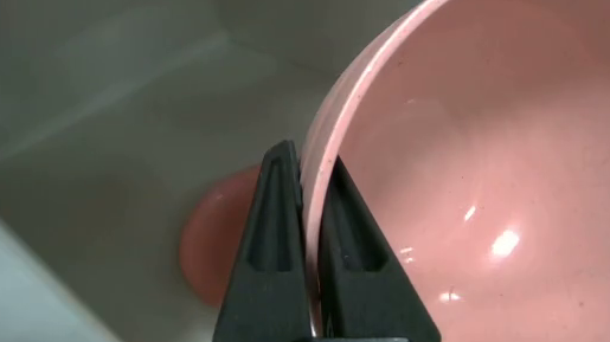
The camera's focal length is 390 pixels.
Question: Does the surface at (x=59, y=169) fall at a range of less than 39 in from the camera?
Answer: Yes.

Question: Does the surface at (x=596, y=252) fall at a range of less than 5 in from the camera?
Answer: No.

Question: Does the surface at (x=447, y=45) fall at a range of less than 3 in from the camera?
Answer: No.

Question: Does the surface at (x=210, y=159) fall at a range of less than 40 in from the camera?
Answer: Yes.

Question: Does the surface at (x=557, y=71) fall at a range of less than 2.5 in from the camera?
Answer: No.

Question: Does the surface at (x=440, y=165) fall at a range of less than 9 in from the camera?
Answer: Yes.

